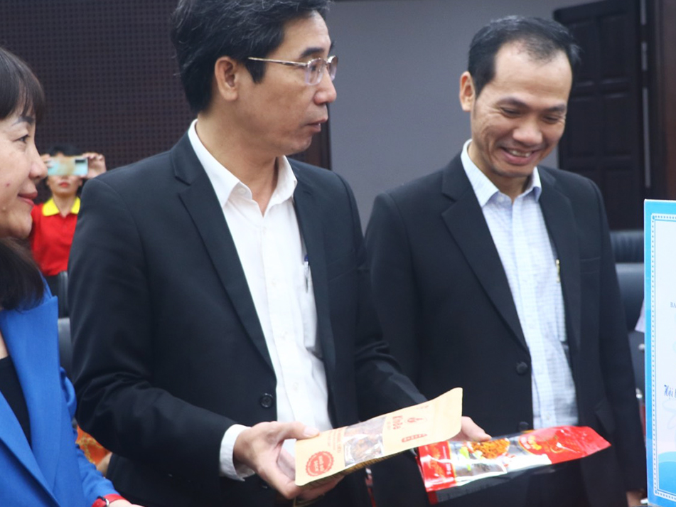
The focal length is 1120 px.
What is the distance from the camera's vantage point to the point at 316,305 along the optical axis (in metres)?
1.91

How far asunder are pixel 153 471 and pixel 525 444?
0.68 m

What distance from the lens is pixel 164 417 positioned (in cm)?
172

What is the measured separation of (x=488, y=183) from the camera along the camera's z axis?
229cm

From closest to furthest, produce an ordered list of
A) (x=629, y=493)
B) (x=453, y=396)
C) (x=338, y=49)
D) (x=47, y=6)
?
1. (x=453, y=396)
2. (x=629, y=493)
3. (x=47, y=6)
4. (x=338, y=49)

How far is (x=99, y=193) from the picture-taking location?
185cm

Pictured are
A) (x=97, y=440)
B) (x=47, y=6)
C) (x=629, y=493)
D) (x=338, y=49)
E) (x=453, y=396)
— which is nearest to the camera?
(x=453, y=396)

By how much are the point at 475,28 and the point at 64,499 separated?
8148 millimetres

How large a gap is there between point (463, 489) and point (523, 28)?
3.67ft

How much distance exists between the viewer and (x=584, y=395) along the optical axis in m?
2.22

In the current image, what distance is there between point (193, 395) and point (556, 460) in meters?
0.64

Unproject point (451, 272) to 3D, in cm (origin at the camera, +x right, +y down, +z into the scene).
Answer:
(23, 4, 222)

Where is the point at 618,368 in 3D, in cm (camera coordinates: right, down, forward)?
(59, 24, 232)

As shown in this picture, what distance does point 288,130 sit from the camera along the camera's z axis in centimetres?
190

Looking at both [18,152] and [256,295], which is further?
[256,295]

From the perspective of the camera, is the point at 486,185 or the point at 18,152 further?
the point at 486,185

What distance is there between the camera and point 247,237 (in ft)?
6.27

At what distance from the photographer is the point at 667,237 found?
44.7 inches

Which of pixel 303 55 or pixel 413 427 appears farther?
pixel 303 55

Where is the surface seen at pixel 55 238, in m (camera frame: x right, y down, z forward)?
(-1.72, -0.09, 7.06)

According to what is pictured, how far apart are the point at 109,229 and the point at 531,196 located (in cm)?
94

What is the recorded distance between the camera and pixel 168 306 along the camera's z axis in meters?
1.82

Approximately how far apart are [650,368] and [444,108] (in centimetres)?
839
